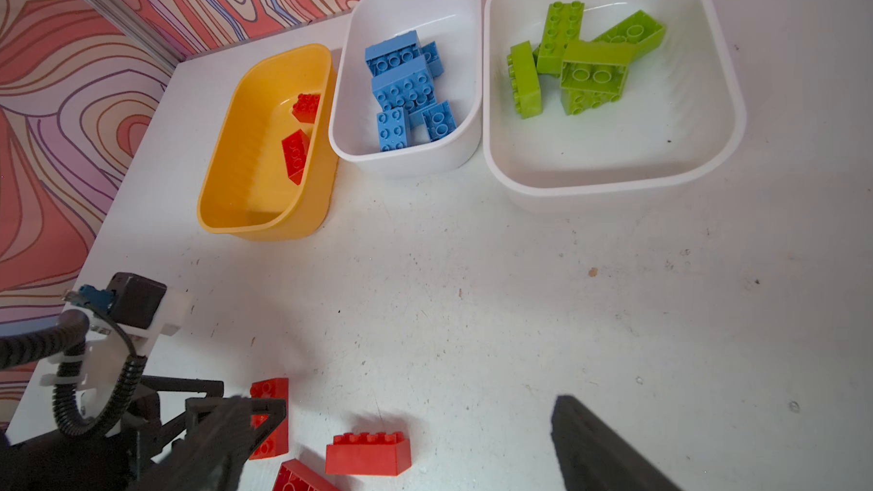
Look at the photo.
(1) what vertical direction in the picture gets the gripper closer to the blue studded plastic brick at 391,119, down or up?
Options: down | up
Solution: up
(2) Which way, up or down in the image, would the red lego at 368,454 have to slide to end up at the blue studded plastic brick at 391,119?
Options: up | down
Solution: up
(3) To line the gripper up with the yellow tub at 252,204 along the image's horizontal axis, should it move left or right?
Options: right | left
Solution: left
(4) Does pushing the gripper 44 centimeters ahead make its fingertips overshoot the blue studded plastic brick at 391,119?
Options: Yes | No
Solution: Yes
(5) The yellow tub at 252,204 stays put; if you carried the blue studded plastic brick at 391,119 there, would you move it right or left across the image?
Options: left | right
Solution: left
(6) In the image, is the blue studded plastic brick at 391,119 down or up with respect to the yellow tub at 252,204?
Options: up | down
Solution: up
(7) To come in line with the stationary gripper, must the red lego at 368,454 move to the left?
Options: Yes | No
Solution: No
